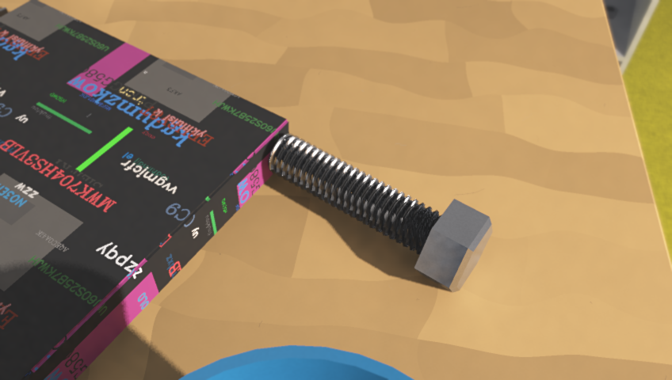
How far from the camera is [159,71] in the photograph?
29.4 centimetres

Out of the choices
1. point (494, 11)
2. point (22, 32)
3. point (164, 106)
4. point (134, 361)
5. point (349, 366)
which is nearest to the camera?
point (349, 366)

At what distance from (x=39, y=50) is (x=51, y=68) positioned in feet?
0.055

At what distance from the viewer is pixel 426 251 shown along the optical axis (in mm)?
233

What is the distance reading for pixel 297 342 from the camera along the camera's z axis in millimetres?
232

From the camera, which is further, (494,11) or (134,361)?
(494,11)

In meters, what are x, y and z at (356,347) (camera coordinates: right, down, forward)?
(0.008, 0.059, 0.232)

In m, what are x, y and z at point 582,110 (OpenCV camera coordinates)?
(0.129, -0.042, 0.322)

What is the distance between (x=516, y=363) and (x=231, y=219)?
13.0 cm

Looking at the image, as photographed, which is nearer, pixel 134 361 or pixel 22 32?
pixel 134 361

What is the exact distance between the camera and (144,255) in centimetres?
22.7

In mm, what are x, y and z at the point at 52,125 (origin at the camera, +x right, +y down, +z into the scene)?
(-123, -28, 269)

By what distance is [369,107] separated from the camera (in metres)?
0.318

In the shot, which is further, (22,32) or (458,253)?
(22,32)

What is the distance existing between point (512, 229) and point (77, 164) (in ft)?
0.613

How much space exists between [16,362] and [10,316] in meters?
0.018

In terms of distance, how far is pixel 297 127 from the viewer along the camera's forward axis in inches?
12.09

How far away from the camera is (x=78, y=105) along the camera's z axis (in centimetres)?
27.7

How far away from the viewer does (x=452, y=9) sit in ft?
1.242

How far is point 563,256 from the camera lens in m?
0.262

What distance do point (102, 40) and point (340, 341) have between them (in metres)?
0.192

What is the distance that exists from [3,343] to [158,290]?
0.057m

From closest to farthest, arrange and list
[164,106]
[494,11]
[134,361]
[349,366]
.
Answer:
[349,366] < [134,361] < [164,106] < [494,11]
